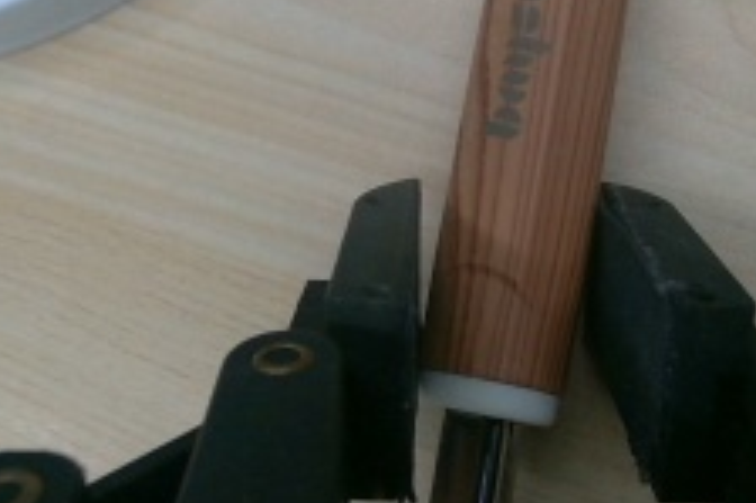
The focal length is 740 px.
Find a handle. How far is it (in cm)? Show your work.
Pixel: (521, 197)
Edge pixels: (471, 87), (608, 111)
Apparent size = sqrt((608 - 471)^2 + (111 - 87)^2) = 139 px
True size: about 1.6 cm
Depth = focal length * true size / apparent size = 740 * 1.6 / 139 = 8.5 cm
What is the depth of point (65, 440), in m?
0.121
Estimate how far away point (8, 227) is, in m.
0.132
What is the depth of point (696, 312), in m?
0.068
